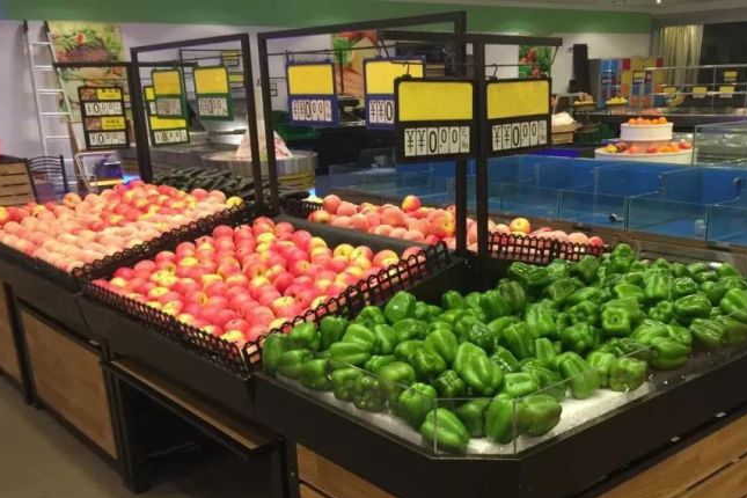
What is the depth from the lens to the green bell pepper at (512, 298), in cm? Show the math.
Opposite edges: (502, 279), (522, 311)
Physical size parallel to the image plane ≈ 12.5 cm
Size in pixels = √((522 - 502)² + (311 - 279)²) = 38 px
Focal length ≈ 820 px
Distance from the camera = focal length · physical size / size in pixels = 820 · 12.5 / 38 = 269.7 cm
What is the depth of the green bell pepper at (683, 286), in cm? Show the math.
Opposite edges: (671, 289), (699, 289)
Physical size parallel to the image plane ≈ 9.5 cm
Size in pixels = 699 - 671 = 28 px
Distance from the camera = focal length · physical size / size in pixels = 820 · 9.5 / 28 = 278.2 cm
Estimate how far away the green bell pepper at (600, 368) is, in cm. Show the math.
Opposite edges: (601, 350), (601, 388)
Physical size parallel to the image plane ≈ 10.4 cm
Size in pixels = 388 - 350 = 38 px
Distance from the camera = focal length · physical size / size in pixels = 820 · 10.4 / 38 = 224.4 cm
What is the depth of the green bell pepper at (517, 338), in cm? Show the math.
Opposite edges: (518, 321), (518, 359)
Physical size parallel to the image plane ≈ 11.2 cm
Size in pixels = 359 - 321 = 38 px
Distance from the camera = focal length · physical size / size in pixels = 820 · 11.2 / 38 = 241.7 cm
